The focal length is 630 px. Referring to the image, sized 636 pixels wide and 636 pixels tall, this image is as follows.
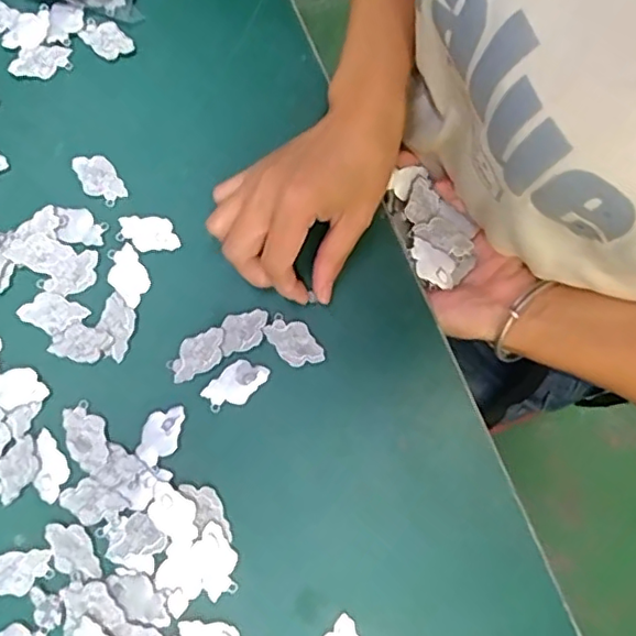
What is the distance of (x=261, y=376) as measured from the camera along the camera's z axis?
1.234ft

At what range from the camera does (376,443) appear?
1.238 feet

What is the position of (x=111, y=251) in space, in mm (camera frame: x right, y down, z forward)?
(-126, -41, 393)

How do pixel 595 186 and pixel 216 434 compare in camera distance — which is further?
pixel 216 434

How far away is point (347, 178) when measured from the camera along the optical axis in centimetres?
33.8

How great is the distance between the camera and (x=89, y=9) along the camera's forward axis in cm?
41.9

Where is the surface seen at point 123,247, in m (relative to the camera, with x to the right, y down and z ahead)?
(-0.119, -0.044, 0.393)

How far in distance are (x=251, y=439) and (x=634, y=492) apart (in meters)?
0.917

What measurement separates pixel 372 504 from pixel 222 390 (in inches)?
4.26

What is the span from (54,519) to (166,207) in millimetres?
190

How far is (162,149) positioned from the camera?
407mm

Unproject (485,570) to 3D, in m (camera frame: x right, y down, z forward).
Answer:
(0.093, 0.138, 0.356)

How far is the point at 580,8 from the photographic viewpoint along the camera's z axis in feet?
0.646

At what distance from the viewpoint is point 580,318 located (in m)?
0.378

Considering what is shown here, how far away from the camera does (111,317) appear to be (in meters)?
0.384

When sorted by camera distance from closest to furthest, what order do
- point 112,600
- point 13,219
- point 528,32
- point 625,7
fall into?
1. point 625,7
2. point 528,32
3. point 112,600
4. point 13,219

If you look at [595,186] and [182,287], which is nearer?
[595,186]

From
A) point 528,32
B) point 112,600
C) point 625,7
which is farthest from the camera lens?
point 112,600

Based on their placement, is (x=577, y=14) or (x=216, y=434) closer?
(x=577, y=14)

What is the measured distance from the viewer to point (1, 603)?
36.3cm

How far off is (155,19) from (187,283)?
184 millimetres

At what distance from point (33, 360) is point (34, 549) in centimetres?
10.4

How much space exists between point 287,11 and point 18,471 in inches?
12.96
